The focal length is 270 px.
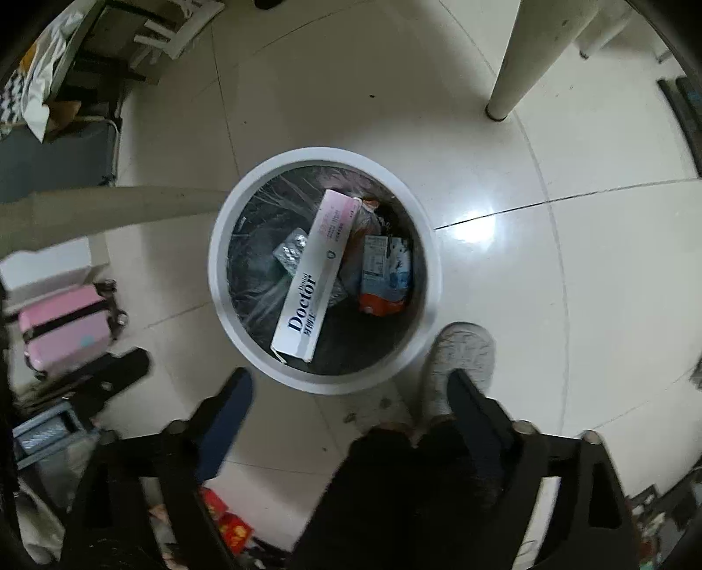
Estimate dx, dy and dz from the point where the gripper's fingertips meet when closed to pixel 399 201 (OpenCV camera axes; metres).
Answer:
(0.038, -0.110, 0.069)

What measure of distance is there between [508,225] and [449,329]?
0.219 meters

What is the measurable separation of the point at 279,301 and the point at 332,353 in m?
0.107

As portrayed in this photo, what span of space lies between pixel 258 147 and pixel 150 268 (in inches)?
20.74

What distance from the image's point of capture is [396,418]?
48.8 cm

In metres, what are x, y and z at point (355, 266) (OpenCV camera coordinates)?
(0.006, -0.034, 0.302)

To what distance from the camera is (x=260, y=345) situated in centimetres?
31.3

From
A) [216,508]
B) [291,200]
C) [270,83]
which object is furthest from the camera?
[216,508]

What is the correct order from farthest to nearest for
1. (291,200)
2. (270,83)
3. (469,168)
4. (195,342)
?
(195,342) > (270,83) > (469,168) > (291,200)

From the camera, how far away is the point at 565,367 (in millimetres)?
420

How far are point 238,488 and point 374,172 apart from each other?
122.0cm

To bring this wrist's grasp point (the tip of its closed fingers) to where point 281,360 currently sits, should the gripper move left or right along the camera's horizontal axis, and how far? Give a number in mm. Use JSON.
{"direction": "left", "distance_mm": 82}

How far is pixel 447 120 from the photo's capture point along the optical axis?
0.385 metres

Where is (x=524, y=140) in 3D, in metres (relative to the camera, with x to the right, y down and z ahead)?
(0.315, -0.282, 0.350)

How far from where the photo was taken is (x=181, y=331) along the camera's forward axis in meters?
0.695

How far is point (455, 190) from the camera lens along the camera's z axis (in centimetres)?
41.7

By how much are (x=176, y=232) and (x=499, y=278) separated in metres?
0.779

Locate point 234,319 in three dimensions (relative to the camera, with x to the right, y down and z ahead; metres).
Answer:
(-0.137, 0.027, 0.304)

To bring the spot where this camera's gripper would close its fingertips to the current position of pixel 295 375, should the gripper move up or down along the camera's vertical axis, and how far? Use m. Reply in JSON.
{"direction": "down", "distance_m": 0.053}

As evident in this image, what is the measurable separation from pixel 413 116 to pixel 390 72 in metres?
0.114

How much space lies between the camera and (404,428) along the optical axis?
485 millimetres

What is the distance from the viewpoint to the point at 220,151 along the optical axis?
1.740 feet

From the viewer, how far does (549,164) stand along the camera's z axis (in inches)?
13.64

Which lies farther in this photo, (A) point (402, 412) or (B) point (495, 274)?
(A) point (402, 412)

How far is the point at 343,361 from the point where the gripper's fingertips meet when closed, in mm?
192

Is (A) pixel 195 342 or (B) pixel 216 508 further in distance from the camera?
(B) pixel 216 508
